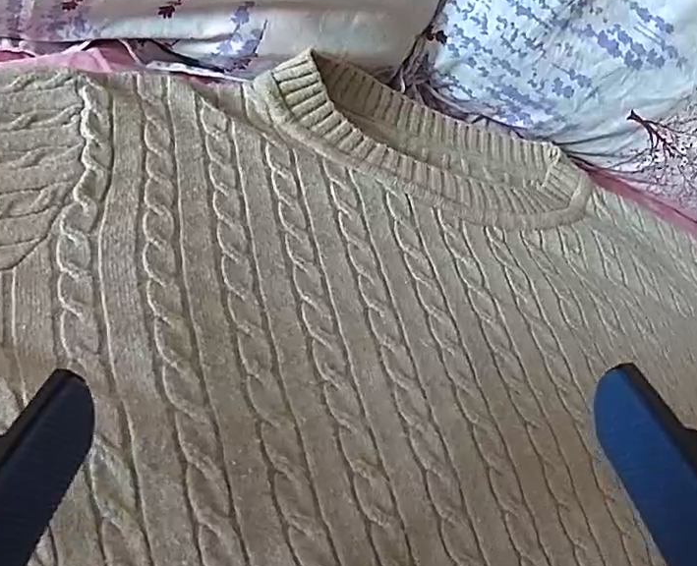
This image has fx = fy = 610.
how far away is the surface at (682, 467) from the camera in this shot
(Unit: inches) It's 3.1 in away.
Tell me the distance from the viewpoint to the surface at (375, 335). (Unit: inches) Estimated at 9.3 in.
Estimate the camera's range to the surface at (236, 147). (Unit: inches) I'd estimate 10.6 in.
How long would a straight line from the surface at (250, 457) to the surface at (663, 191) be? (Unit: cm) It comes to 39.2 cm.
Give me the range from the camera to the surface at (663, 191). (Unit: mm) It's roughly 425 mm from the lens.
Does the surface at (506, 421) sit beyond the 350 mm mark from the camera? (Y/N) N.
